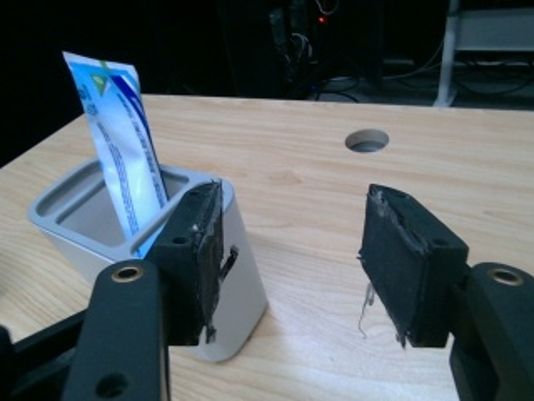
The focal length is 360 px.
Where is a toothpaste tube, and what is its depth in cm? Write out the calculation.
Pixel: (107, 81)
Edge pixels: (96, 145), (147, 128)
Span in the image = √((147 - 96)² + (145 - 128)²) = 54 px
Actual span ≈ 3.7 cm
Distance = focal length · actual span / span in the image = 360 · 3.7 / 54 = 24.7 cm
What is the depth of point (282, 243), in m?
0.330
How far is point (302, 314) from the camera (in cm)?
27.1
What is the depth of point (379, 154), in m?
0.396
